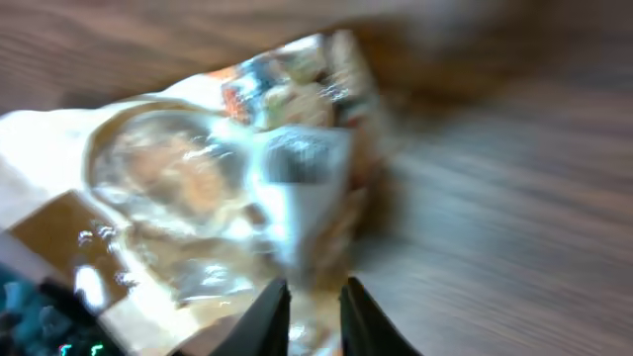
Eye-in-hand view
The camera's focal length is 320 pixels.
depth of pixel column 360, row 121
Answer in mm. Number only.
=> 108
depth of pixel column 589, row 183
Answer in mm. Number only.
=> 89
depth of pixel column 408, row 46
Answer in mm. Number only.
=> 89
